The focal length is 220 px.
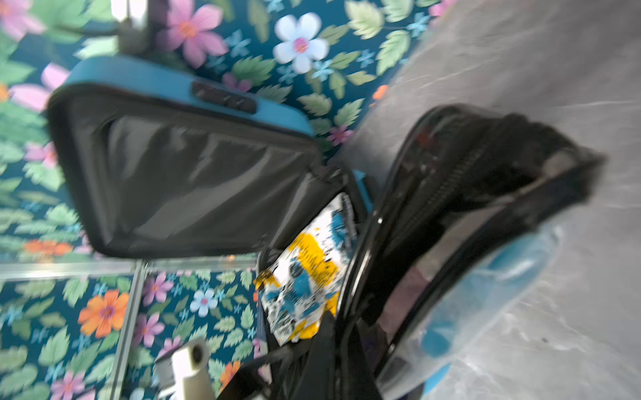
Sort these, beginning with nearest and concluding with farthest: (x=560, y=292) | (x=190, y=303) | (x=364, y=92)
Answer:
(x=560, y=292)
(x=364, y=92)
(x=190, y=303)

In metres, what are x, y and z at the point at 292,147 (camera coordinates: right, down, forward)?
(-0.068, -0.070, 0.360)

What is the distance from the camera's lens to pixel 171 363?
0.25 m

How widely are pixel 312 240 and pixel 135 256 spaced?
1.187 feet

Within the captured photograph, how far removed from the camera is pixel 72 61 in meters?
0.32

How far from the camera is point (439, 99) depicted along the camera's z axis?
35.4 centimetres

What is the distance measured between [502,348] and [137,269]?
102.5cm

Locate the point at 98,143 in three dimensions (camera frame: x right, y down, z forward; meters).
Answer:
(-0.283, -0.056, 0.267)

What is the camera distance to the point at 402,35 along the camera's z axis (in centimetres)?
40.8

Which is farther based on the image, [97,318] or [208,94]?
[97,318]

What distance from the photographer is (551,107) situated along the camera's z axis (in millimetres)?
244

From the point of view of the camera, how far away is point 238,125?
297 millimetres

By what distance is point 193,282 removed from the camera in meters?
0.87

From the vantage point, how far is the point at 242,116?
0.988 ft

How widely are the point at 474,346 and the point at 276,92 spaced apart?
1.603 ft

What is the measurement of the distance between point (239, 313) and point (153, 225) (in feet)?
2.06

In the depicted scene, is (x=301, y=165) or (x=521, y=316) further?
(x=301, y=165)

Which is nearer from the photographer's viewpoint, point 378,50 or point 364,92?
point 378,50

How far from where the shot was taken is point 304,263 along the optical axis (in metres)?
0.44

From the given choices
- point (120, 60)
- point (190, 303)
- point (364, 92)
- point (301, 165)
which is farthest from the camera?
point (190, 303)

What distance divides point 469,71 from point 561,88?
0.12 meters

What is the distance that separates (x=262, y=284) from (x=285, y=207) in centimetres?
18.8

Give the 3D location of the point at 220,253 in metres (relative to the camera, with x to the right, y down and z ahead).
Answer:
(-0.274, 0.135, 0.533)
